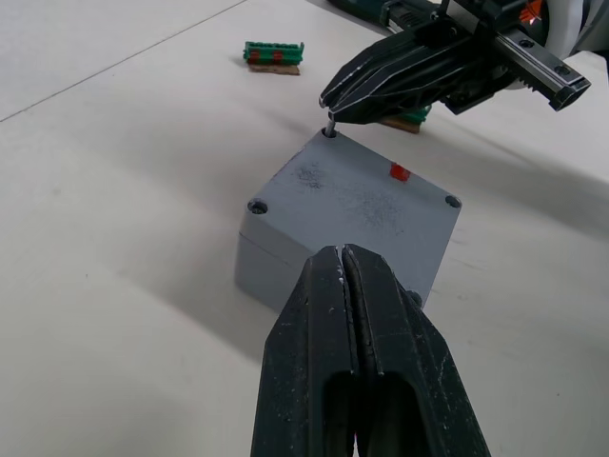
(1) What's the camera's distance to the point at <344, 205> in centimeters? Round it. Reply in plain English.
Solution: The point at <344, 205> appears at a camera distance of 16 centimeters.
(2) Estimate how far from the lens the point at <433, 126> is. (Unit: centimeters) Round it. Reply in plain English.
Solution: The point at <433, 126> appears at a camera distance of 33 centimeters.
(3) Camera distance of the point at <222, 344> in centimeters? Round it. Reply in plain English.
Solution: Judging by eye, the point at <222, 344> is 17 centimeters from the camera.
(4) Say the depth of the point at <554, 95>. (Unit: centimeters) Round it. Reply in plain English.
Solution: The z-distance from the camera to the point at <554, 95> is 16 centimeters.
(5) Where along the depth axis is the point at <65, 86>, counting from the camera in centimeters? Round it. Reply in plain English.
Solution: From the viewpoint of this photo, the point at <65, 86> is 26 centimeters away.
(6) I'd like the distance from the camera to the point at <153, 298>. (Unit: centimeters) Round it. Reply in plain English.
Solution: The estimated depth of the point at <153, 298> from the camera is 17 centimeters.
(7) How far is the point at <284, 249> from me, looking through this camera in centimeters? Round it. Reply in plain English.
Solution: The range from the camera to the point at <284, 249> is 15 centimeters.
